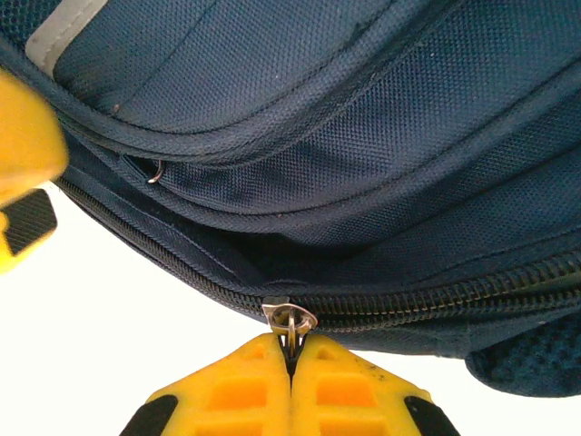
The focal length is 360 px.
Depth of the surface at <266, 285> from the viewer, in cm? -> 9.6 centimetres
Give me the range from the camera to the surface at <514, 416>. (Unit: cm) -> 13.6 centimetres
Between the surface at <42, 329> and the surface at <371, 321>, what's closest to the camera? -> The surface at <371, 321>
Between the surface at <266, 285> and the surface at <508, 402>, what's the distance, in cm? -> 11.3 centimetres
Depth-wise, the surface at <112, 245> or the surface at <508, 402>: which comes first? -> The surface at <508, 402>
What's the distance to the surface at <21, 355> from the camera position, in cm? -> 19.4 centimetres
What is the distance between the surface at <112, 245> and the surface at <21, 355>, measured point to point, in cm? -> 8.5 centimetres
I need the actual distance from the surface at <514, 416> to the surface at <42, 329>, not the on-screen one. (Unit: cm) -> 22.8 centimetres
